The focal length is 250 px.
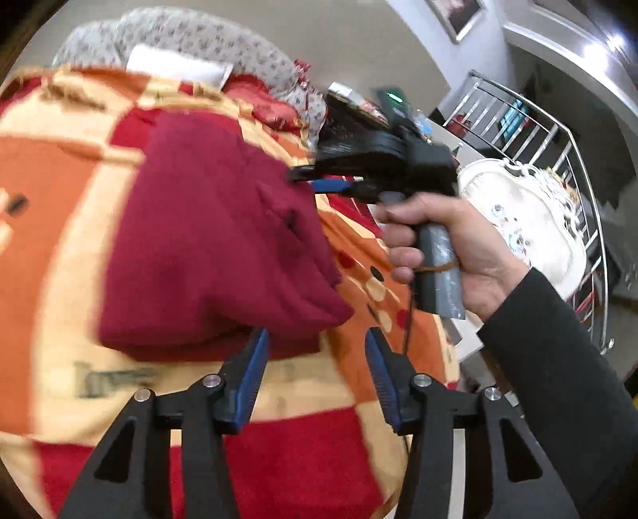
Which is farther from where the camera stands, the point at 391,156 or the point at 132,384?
the point at 391,156

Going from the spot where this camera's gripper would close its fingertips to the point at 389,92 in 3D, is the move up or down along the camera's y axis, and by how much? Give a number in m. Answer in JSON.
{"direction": "up", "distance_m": 0.223}

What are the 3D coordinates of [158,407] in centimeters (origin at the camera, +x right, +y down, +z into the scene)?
(-5.5, 4.8, 6.2)

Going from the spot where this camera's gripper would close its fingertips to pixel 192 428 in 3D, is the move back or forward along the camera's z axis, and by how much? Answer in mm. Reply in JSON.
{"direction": "back", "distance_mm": 78}

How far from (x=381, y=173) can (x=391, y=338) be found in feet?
0.733

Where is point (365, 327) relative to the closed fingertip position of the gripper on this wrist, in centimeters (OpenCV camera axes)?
(5.7, 3.3, 14.6)

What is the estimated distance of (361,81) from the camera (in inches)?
50.86

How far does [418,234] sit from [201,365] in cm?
18.8

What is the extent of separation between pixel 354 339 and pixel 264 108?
2.954ft

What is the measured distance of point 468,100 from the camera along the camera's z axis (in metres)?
1.614

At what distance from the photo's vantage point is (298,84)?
92.0 cm

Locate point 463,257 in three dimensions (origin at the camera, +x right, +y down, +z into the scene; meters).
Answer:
(0.114, -0.009, 0.167)

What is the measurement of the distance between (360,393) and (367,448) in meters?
0.055

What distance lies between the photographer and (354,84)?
129.1 cm

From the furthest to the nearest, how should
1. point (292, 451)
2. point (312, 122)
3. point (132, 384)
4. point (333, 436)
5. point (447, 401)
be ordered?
1. point (312, 122)
2. point (333, 436)
3. point (292, 451)
4. point (132, 384)
5. point (447, 401)

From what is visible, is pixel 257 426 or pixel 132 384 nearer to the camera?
pixel 132 384

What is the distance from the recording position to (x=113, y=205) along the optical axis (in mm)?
174

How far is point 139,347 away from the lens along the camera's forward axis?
0.121 meters

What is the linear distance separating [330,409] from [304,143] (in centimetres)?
95.0

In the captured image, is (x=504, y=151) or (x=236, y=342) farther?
(x=504, y=151)

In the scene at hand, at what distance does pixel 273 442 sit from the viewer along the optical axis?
0.434ft

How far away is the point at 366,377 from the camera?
22.2 cm

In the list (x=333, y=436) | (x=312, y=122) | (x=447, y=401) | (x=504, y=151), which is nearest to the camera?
(x=447, y=401)

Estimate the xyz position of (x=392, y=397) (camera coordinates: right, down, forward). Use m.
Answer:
(0.027, 0.046, 0.076)

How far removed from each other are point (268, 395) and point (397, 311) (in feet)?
0.835

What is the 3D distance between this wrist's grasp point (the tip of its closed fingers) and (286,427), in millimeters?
81

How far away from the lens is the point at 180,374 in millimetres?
131
